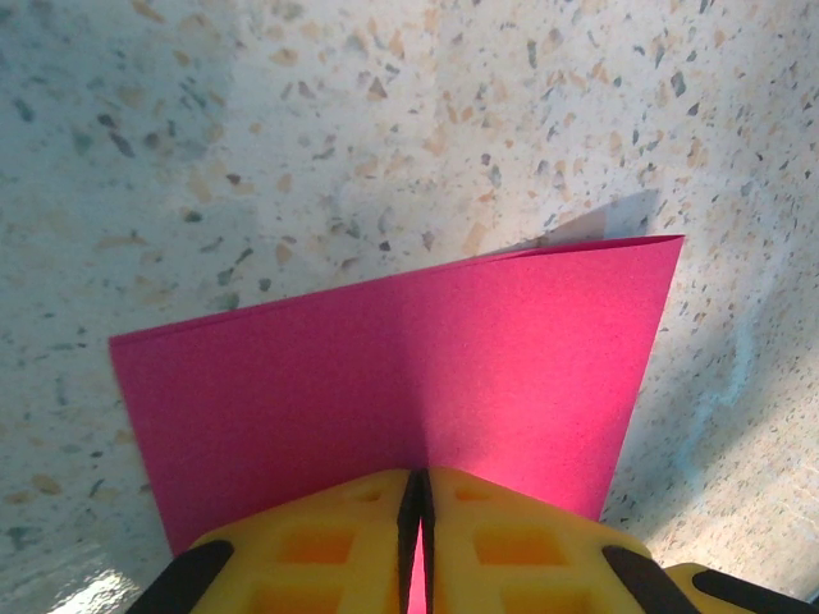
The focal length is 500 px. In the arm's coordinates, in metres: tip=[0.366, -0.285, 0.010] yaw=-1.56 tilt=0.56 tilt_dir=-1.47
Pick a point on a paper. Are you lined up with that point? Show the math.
Paper: at (495, 367)
Going straight down, the gripper lands at: (415, 488)
Gap right in the image: about 0.014 m
Gap up in the image: about 0.023 m
Image right, in the arm's axes = (cos(yaw), sin(yaw)) = (cos(-1.56), sin(-1.56)) = (0.011, -1.000)
Image up, in the arm's axes = (-sin(yaw), cos(yaw)) = (1.000, 0.011)
Move = gap right * image right + gap up * image up = 0.014 * (0.011, -1.000) + 0.023 * (1.000, 0.011) = (0.023, -0.014) m
Goal = tip + move = (0.366, -0.285) + (0.023, -0.014) = (0.389, -0.299) m
Distance to move = sqrt(0.023^2 + (-0.014)^2) = 0.027 m
Lined up (within 0.02 m)? 0.027 >= 0.02, so no
